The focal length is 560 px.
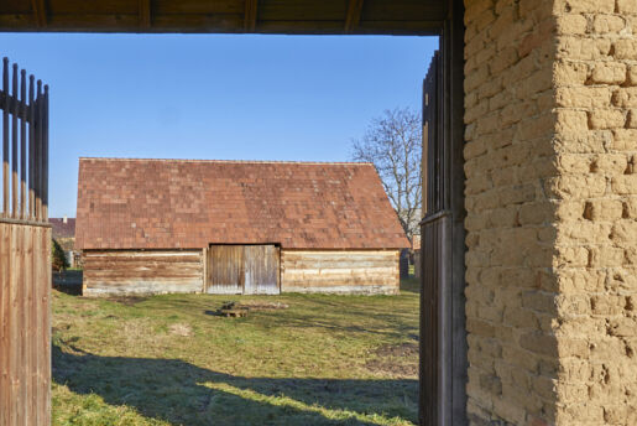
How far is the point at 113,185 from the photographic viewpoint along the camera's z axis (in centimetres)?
2065

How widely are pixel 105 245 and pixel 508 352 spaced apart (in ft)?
55.9

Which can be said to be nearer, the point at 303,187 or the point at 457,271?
the point at 457,271

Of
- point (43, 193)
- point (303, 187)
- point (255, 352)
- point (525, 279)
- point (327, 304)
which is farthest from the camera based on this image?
point (303, 187)

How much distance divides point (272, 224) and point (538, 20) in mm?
17734

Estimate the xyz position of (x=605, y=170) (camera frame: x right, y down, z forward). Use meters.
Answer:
(1.55, -0.23, 3.58)

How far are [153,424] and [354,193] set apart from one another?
18.2 metres

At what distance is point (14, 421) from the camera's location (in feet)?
15.4

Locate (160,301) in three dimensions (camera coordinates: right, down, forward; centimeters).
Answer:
(-526, 295, 1768)

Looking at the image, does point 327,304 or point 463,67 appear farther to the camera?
point 327,304

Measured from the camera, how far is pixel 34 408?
5154 millimetres

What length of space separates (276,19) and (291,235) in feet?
53.0

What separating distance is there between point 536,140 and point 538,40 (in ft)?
1.95

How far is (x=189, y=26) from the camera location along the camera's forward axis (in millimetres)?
5045

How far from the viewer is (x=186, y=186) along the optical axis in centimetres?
2157

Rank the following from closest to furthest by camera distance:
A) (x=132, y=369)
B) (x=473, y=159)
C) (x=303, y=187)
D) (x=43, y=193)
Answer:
(x=473, y=159)
(x=43, y=193)
(x=132, y=369)
(x=303, y=187)

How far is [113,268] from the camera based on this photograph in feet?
61.8

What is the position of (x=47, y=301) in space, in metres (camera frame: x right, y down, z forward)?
(-2.96, 0.97, 5.59)

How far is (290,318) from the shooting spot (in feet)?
50.8

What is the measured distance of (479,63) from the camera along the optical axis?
437cm

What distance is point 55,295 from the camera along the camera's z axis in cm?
1765

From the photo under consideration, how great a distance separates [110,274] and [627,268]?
17.9 metres

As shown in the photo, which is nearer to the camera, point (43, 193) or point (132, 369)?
point (43, 193)
